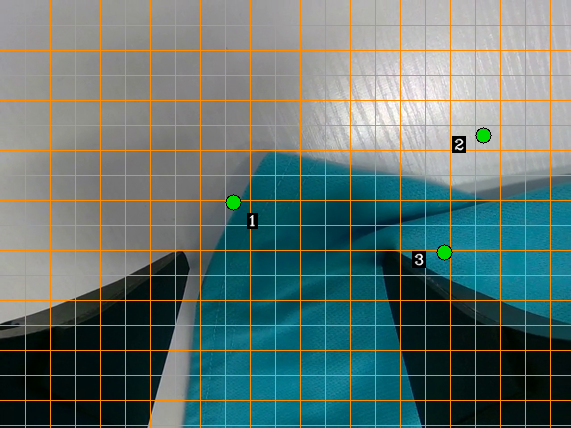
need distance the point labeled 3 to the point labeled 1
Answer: 93 millimetres
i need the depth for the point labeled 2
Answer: 143 millimetres
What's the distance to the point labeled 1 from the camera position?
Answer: 150 millimetres
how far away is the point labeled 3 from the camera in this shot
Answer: 149 millimetres
